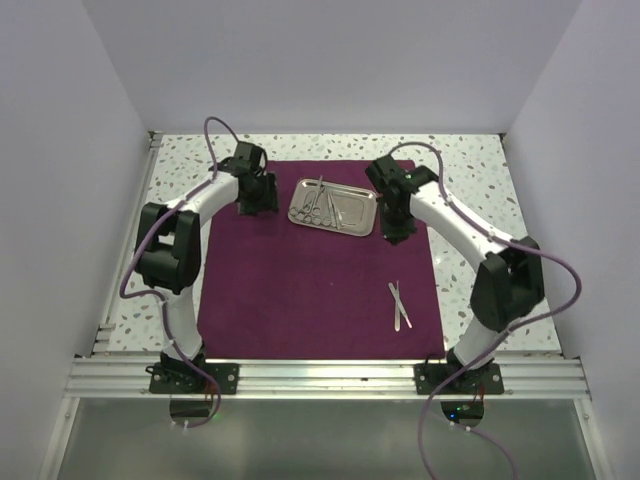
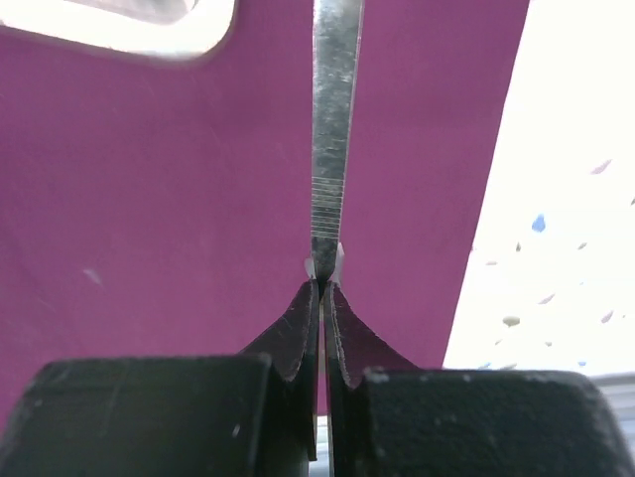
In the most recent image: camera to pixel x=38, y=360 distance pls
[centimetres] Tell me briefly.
The camera sees pixel x=38, y=360 at a depth of 30.1 cm.
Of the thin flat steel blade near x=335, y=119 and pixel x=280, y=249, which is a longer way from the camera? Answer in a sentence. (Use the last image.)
Checking the thin flat steel blade near x=335, y=119 against pixel x=280, y=249, the farther from the camera turns out to be pixel x=280, y=249.
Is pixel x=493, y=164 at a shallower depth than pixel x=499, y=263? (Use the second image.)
Yes.
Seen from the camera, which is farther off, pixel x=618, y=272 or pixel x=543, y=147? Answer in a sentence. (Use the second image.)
Given pixel x=618, y=272 and pixel x=543, y=147, the farther one from the lens is pixel x=618, y=272.
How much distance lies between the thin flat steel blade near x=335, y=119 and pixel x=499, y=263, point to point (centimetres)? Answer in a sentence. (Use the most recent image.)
The distance separating the thin flat steel blade near x=335, y=119 and pixel x=499, y=263 is roughly 24.9 cm.
